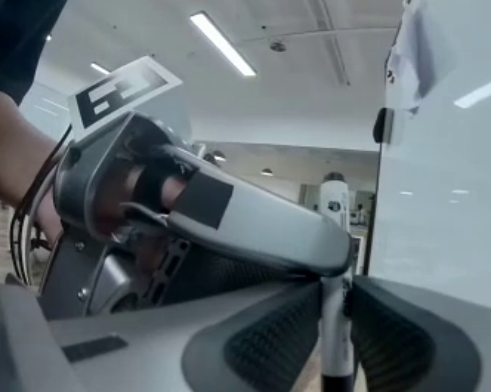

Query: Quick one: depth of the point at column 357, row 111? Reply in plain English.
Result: Close to 3.24 meters.
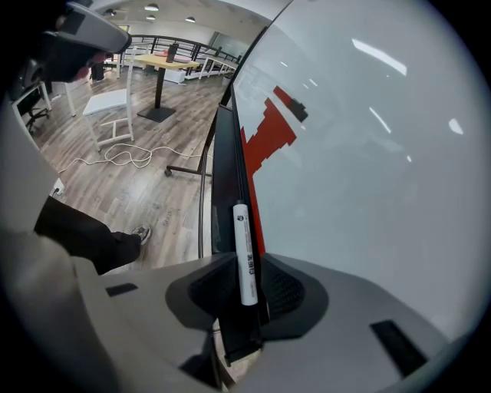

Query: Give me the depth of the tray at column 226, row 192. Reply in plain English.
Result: Around 0.15 meters.
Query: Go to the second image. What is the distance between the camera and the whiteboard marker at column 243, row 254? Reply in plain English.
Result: Its depth is about 0.11 meters.
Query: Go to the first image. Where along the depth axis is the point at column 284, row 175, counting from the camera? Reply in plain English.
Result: I'd say 5.24 meters.
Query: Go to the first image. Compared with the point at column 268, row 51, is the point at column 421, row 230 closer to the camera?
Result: Yes.
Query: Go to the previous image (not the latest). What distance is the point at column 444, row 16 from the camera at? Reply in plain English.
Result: I'd say 0.20 meters.
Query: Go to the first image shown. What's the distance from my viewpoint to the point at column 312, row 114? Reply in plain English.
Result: It's roughly 3.66 meters from the lens.
